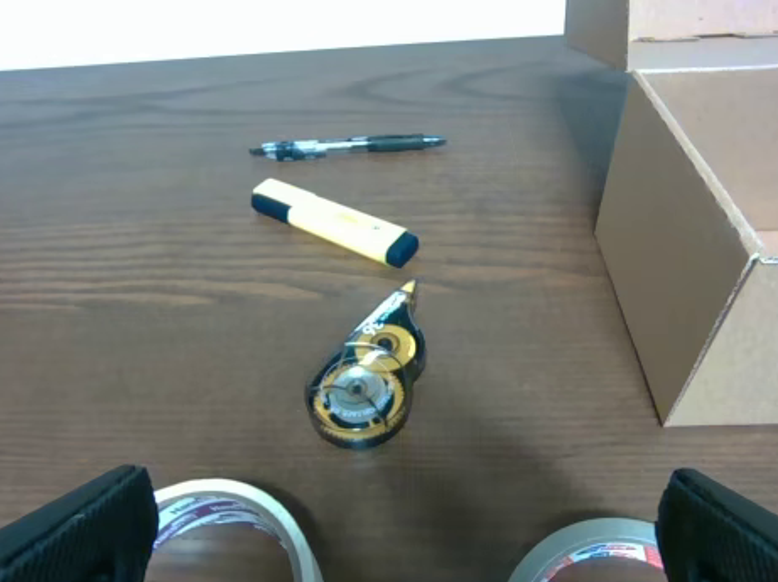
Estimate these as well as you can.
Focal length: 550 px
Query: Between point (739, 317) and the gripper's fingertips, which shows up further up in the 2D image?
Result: Point (739, 317)
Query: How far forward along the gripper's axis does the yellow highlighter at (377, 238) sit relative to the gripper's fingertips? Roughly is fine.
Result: 0.23 m
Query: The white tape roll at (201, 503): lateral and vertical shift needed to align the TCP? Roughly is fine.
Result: 0.08 m left, 0.09 m down
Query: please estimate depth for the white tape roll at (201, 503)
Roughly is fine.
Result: 0.21 m
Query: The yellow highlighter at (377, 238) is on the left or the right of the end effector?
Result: Left
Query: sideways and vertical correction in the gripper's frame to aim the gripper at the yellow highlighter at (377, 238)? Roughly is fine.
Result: 0.01 m left, 0.03 m down
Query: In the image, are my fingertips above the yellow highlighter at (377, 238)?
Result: No
